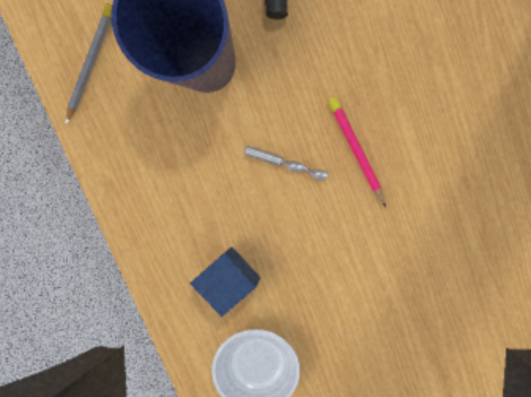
How far left or right, up or down, and forward or back must the fingertips move to reach the drill bit at (281, 161)?
Answer: Left 31 mm, up 67 mm, forward 282 mm
Checking alignment with the block at (226, 281): does the arm go left or right?
Answer: Left
how much further does the gripper need to advance to be level with the pencil at (356, 148)
Answer: 284 mm
From where the fingers are now, what move reaches point (364, 144)? Give all three directions.
Answer: Right 40 mm, up 82 mm, forward 292 mm
Give me the range from the camera to the bowl at (256, 371).
Answer: 417 mm
